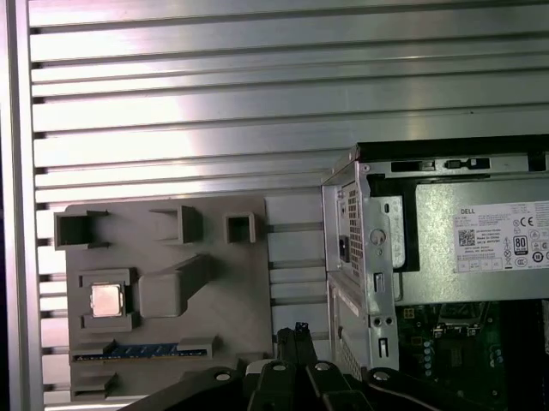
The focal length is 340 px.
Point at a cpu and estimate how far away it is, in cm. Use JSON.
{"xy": [105, 300], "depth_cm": 35.1}
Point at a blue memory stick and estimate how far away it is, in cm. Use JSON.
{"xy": [136, 351], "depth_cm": 34.7}
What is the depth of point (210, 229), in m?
0.37
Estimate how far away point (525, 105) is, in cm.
37.7
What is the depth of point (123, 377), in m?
0.36
